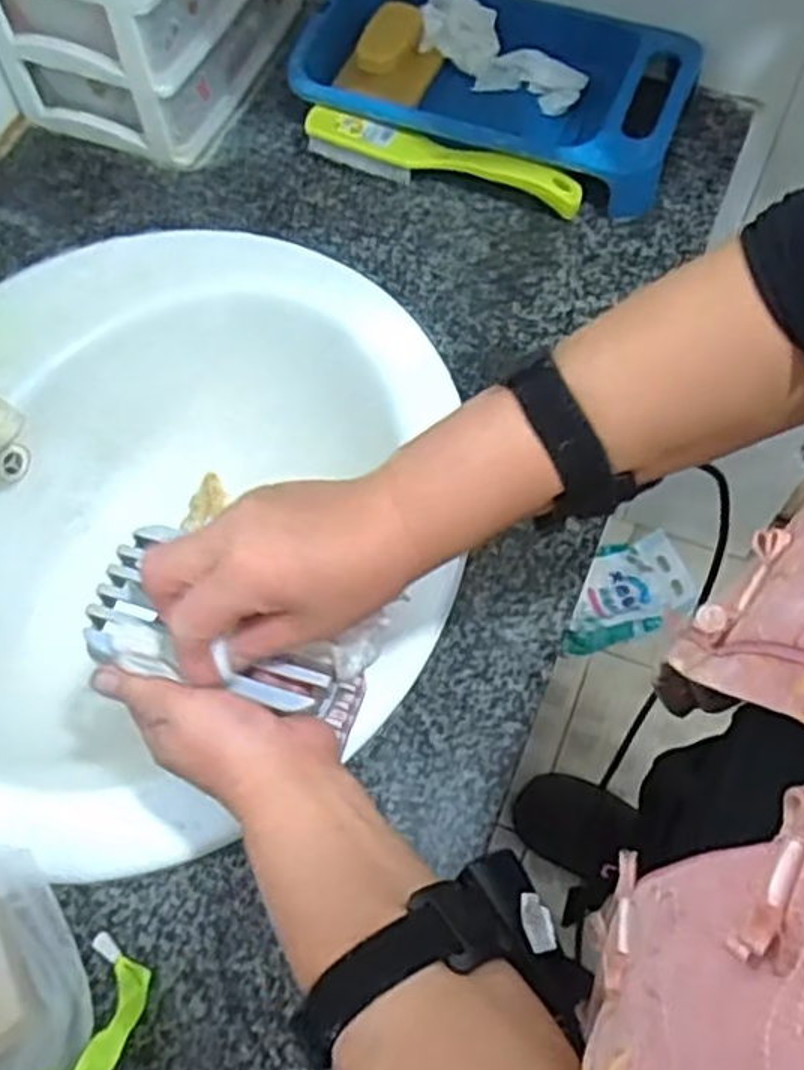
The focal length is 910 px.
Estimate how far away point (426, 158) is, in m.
0.727
